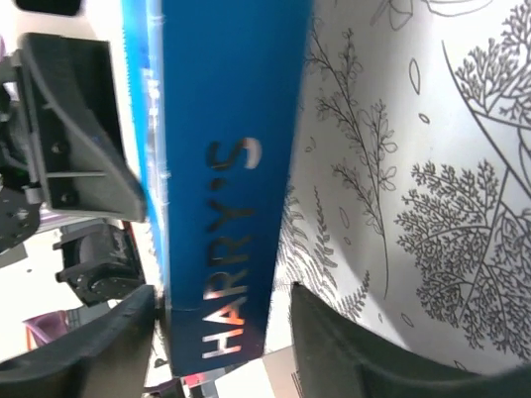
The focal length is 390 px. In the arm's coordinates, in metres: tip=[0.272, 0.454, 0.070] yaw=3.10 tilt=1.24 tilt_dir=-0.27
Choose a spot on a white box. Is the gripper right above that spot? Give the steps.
White box: pixel (261, 393)
Spot straight below the gripper: (338, 263)
Offset right in the picture ≈ 0.003 m
Offset up in the picture ≈ -0.076 m
Picture right, in the arm's axes = (cos(yaw), sin(yaw)) = (cos(3.10), sin(3.10)) = (-0.999, 0.042)
Picture up, in the arm's axes = (-sin(yaw), cos(yaw)) = (-0.042, -0.999)
Move = offset right × picture right + offset up × picture up = 0.003 × (-0.999, 0.042) + (-0.076) × (-0.042, -0.999) = (0.000, 0.076) m
Target = tip + move = (0.272, 0.454) + (0.000, 0.076) = (0.272, 0.530) m
Distance to move = √(0.000² + 0.076²) = 0.076 m
Lined up (within 0.02 m)? 0.076 ≥ 0.02, so no
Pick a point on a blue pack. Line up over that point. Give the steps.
Blue pack: pixel (214, 66)
Spot straight below the gripper: (338, 263)
Offset right in the picture ≈ 0.020 m (measured in the arm's xy plane; from this camera angle, the point appears left of the landing spot)
Offset up in the picture ≈ 0.086 m
Picture right, in the arm's axes = (cos(yaw), sin(yaw)) = (cos(3.10), sin(3.10)) = (-0.999, 0.042)
Picture up, in the arm's axes = (-sin(yaw), cos(yaw)) = (-0.042, -0.999)
Move = offset right × picture right + offset up × picture up = 0.020 × (-0.999, 0.042) + 0.086 × (-0.042, -0.999) = (-0.024, -0.085) m
Target = tip + move = (0.272, 0.454) + (-0.024, -0.085) = (0.248, 0.369) m
Distance to move = √((-0.024)² + (-0.085)²) = 0.088 m
Lined up before moving (within 0.02 m)? 0.088 ≥ 0.02, so no
